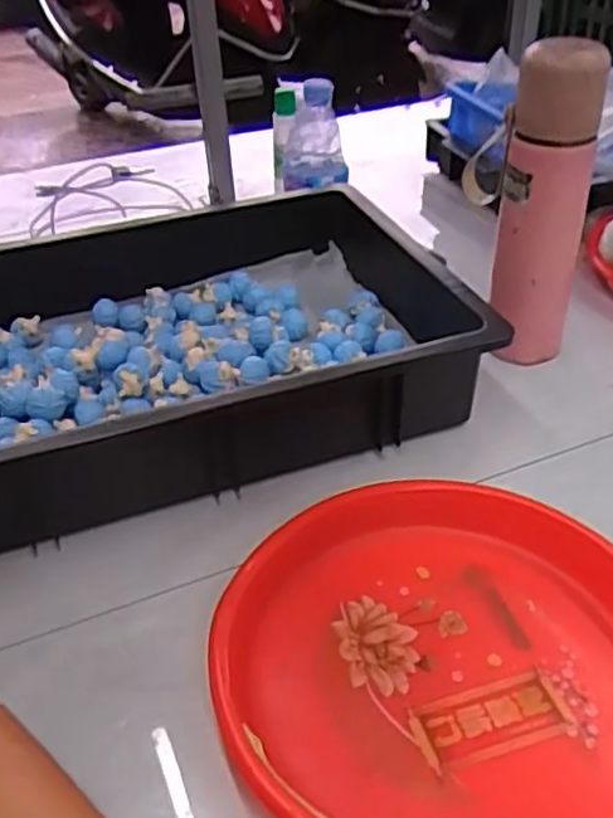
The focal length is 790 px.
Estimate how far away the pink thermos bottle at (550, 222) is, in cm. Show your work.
Opposite edges: (569, 36), (515, 364)
Real size ≈ 26.7 cm
Size in pixels = √((569 − 515)² + (364 − 36)²) = 332 px
Depth = focal length × real size ÷ size in pixels = 790 × 26.7 ÷ 332 = 63.5 cm
